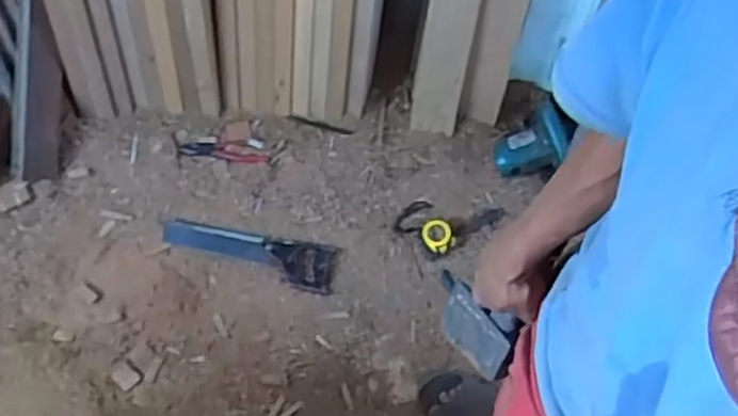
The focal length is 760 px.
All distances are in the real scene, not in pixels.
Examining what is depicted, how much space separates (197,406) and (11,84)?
2.354 feet

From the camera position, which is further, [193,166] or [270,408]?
[193,166]

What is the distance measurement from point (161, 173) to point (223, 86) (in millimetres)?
220

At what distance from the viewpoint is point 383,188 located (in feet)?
5.102

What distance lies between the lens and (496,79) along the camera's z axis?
5.141 ft

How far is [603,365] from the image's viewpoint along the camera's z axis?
42.7cm

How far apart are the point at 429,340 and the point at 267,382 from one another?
1.041ft

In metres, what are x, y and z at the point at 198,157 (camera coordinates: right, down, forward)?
(-0.353, -0.105, 1.582)

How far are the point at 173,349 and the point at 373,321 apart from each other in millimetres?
385

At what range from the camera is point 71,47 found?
143.6cm

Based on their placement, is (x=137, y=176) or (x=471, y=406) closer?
(x=471, y=406)

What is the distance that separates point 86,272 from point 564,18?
106.9 cm

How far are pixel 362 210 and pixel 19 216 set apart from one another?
0.670 metres

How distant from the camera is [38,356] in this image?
1.417 m

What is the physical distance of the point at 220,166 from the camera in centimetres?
157.2

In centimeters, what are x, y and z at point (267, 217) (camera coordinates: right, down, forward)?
(-20.5, 1.8, 153.4)

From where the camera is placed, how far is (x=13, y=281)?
1.460 m

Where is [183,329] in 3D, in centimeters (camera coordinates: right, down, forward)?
(-35.4, 23.2, 145.8)

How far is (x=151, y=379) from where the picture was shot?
1.425 m

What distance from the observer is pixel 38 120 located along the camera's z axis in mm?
1493
